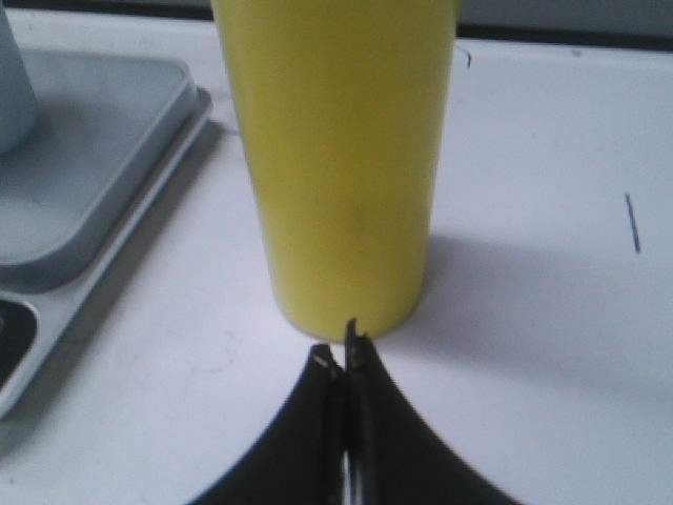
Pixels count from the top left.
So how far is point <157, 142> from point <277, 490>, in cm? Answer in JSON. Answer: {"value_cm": 22}
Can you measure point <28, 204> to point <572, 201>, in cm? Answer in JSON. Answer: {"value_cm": 25}
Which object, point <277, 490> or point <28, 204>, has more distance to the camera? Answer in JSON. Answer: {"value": "point <28, 204>"}
